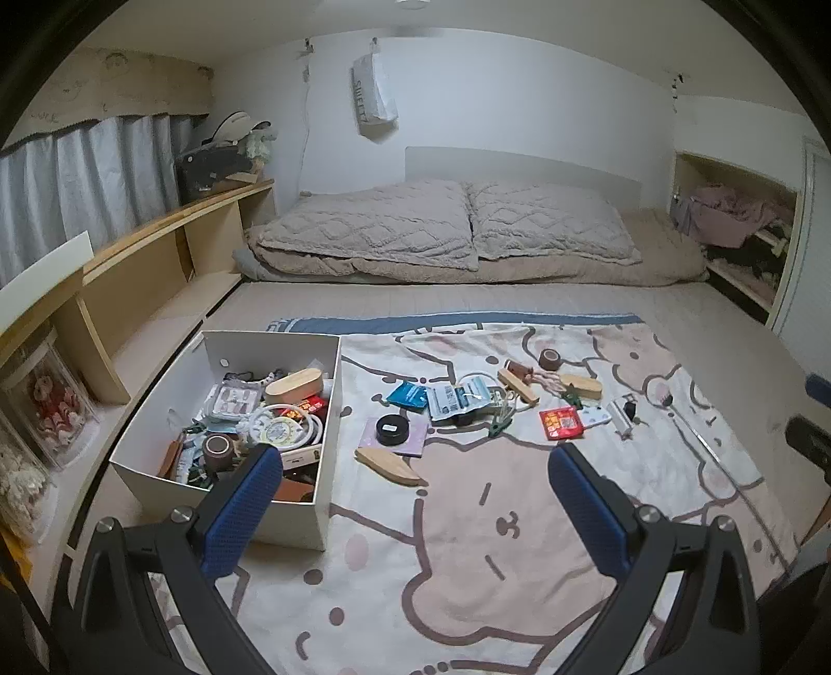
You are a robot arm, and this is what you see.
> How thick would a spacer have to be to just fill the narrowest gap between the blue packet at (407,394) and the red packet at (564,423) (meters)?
0.19 m
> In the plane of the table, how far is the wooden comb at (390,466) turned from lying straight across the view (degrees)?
36°
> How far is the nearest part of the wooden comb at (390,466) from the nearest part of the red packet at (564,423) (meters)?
0.21 m
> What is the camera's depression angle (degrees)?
32°
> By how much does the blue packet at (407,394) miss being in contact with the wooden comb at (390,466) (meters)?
0.10 m
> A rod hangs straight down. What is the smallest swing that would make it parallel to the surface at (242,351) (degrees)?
3°
